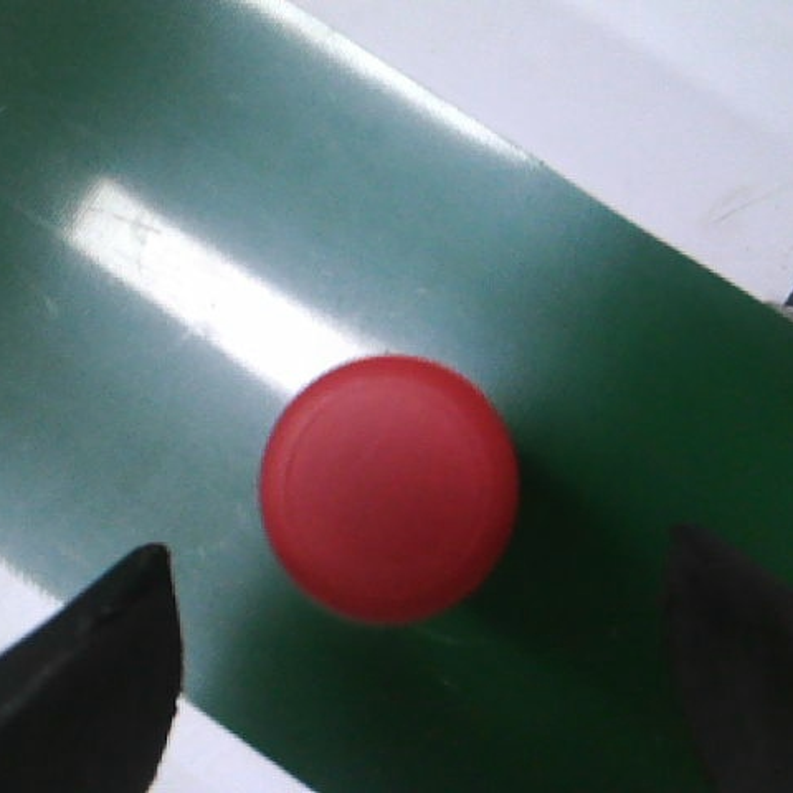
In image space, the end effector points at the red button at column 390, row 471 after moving up.
